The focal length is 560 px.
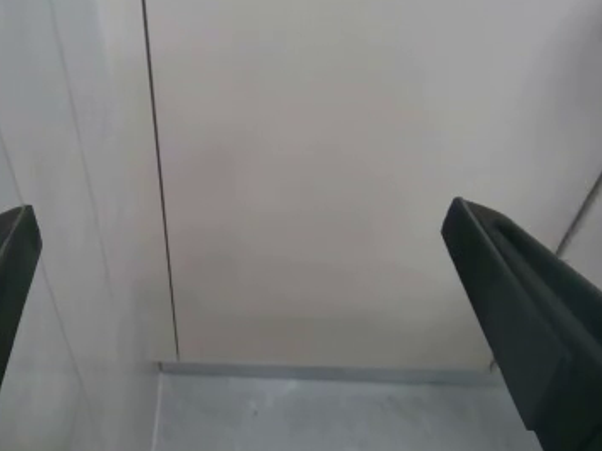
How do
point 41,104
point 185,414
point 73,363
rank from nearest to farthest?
point 41,104 < point 73,363 < point 185,414

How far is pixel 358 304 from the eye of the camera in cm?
65.2

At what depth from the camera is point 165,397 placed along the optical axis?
770 mm

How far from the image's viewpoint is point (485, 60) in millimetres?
442

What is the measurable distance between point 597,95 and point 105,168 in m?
0.403

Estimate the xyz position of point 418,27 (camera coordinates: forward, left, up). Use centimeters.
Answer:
(41.3, -8.0, 13.9)

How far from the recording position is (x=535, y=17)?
43.1 cm

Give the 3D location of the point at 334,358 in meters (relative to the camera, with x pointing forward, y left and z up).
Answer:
(0.729, -0.041, -0.174)

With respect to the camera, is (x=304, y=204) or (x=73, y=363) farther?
(x=304, y=204)

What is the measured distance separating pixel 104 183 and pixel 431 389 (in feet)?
2.083

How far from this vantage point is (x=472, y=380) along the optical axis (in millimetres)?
863

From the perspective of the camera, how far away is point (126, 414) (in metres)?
0.546

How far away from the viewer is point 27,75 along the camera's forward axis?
25.2 cm

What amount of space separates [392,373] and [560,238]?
33.4 cm

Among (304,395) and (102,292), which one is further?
(304,395)

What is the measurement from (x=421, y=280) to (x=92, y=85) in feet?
1.370

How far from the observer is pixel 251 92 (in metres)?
0.431

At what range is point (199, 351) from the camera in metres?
0.693

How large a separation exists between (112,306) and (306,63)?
10.10 inches

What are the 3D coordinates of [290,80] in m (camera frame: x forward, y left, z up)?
(0.429, 0.010, 0.110)

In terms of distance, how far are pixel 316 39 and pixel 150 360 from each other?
45.2 cm

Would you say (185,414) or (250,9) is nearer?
(250,9)

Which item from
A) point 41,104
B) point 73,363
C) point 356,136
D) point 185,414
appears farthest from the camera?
point 185,414
